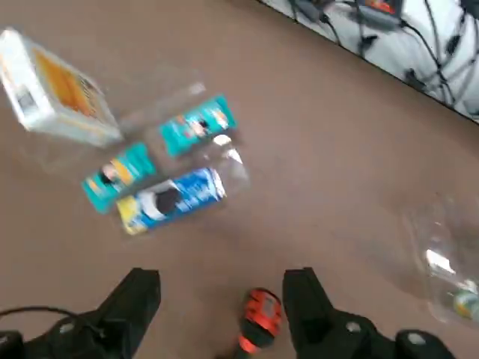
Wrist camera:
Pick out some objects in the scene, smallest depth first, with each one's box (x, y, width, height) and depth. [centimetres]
white orange box: [0, 28, 123, 119], 30.2 cm
blue cookie package: [159, 95, 78, 62], 47.1 cm
blue cookie package: [82, 143, 74, 71], 47.8 cm
blue cookie package: [117, 168, 108, 67], 51.6 cm
clear plastic bag: [408, 198, 71, 130], 57.8 cm

